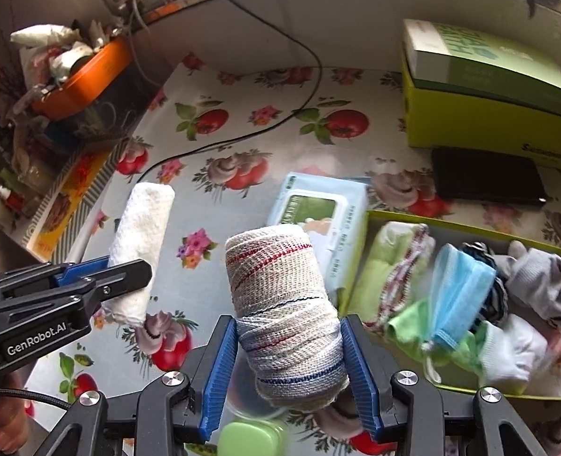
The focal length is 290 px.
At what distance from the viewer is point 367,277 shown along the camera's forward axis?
0.253m

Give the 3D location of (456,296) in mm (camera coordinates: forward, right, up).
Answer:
(198, 142, -53)

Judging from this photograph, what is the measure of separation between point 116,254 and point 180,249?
197 mm

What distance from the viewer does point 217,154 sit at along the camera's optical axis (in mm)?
445

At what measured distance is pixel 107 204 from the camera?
17.79 inches

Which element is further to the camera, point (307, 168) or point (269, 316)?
point (307, 168)

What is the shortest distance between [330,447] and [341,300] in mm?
143

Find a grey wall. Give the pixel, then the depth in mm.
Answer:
(334,18), 378 mm

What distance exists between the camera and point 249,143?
43.5 centimetres

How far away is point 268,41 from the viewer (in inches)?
18.11

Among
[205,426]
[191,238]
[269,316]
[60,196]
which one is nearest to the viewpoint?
[205,426]

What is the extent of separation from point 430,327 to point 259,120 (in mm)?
398

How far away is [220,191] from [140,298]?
247 millimetres

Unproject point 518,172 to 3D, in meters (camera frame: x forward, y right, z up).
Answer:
(0.276, 0.308, 0.080)

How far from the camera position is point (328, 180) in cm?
28.5

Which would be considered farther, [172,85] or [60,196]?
[60,196]

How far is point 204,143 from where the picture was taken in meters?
0.472

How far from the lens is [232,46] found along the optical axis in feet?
1.604

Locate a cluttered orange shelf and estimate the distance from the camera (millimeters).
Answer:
(92, 69), 436 millimeters
